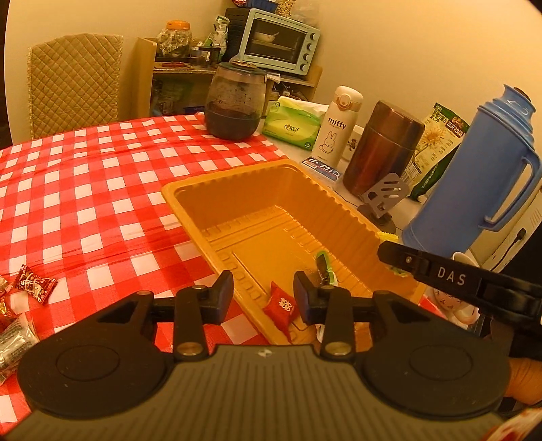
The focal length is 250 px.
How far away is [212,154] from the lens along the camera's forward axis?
0.46 m

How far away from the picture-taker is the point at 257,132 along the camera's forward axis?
0.60 meters

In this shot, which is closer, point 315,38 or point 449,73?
point 449,73

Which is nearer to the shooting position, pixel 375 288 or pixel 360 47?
pixel 375 288

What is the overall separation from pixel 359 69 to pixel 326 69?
21.9 centimetres

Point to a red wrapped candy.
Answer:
[36, 284]

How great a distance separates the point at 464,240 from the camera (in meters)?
0.32

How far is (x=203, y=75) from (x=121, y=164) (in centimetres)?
112.0

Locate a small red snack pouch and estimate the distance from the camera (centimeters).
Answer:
(283,307), 22.8 centimeters

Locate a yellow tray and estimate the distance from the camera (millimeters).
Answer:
(190,200), 282 millimeters

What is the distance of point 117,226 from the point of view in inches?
10.97

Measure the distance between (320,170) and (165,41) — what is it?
956 mm

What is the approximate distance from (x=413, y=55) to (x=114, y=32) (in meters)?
1.34

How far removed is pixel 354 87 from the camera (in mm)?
1070

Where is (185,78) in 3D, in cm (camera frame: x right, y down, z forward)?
(-42.8, -74.0, 119.2)

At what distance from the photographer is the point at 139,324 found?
69 millimetres

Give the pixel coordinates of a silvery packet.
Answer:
[14, 341]

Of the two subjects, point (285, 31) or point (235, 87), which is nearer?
point (235, 87)

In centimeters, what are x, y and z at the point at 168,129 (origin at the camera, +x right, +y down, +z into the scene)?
(-20.7, -18.4, 50.4)

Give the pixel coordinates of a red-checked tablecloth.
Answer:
(85, 190)

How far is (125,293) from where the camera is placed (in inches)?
8.71

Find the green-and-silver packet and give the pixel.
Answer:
(324, 271)

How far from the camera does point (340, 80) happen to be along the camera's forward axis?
1.13 metres
